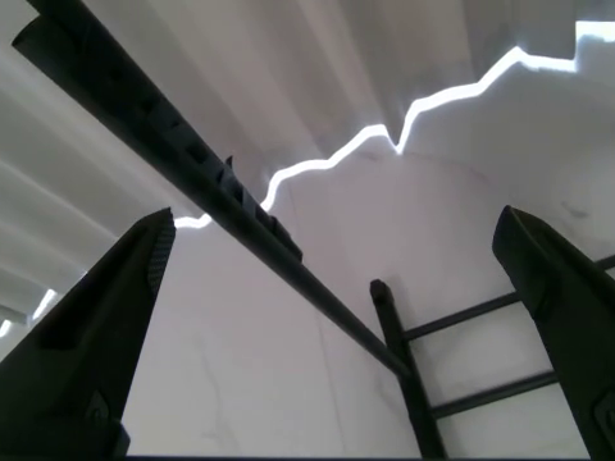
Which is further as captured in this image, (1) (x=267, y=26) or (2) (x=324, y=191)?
(2) (x=324, y=191)

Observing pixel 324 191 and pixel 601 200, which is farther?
pixel 324 191

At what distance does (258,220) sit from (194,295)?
78.3 centimetres

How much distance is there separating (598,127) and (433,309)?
513 millimetres

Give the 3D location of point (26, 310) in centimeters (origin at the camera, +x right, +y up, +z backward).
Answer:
(-90.1, -25.7, -130.9)

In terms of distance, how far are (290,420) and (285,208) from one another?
0.529 meters

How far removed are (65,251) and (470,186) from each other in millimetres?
1087

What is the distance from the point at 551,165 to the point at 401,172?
1.025ft

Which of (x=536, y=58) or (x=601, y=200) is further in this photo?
(x=536, y=58)

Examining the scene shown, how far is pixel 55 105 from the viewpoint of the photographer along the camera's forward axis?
34.57 inches

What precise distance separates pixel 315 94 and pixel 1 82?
2.138 feet

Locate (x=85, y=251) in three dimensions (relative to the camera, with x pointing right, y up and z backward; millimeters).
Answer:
(-646, -62, -1195)

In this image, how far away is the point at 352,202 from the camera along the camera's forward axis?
3.367 feet

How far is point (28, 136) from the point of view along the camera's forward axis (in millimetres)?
897

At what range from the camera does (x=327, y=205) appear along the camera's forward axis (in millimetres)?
1056

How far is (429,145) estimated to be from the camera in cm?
101.6

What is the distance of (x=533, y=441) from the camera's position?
25.28 inches

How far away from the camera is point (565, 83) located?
950 mm

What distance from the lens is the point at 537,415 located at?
0.657 meters

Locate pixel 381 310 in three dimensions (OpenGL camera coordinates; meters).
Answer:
(0.145, -0.158, -0.828)

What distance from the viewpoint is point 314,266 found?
3.219ft
